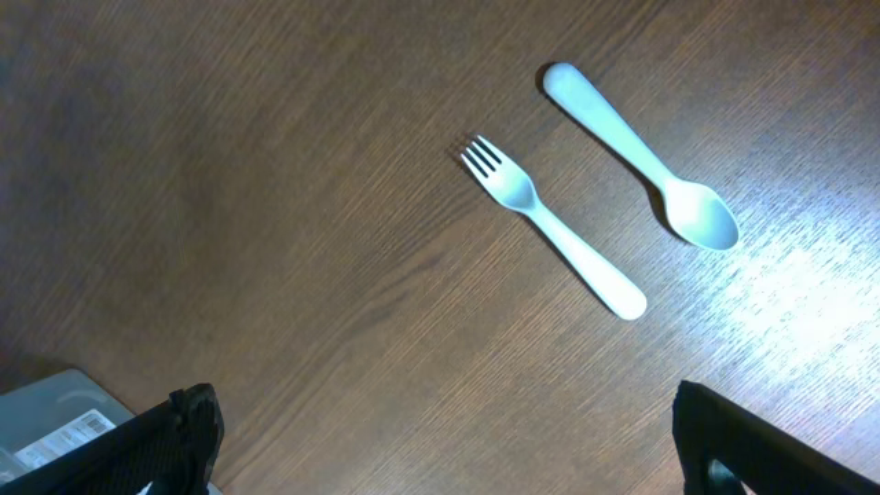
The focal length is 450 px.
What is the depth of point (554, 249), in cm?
30.1
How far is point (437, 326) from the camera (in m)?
0.32
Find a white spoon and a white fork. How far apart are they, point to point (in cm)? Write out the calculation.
White spoon: pixel (640, 157), depth ≈ 28.0 cm
White fork: pixel (552, 226), depth ≈ 29.2 cm
Offset across the image ≈ 6.8 cm
Depth offset = 29.2 - 28.0 = 1.2 cm
Distance = sqrt(offset across the image^2 + depth offset^2) = sqrt(6.8^2 + 1.2^2) = 6.9 cm
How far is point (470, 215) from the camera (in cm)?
30.2
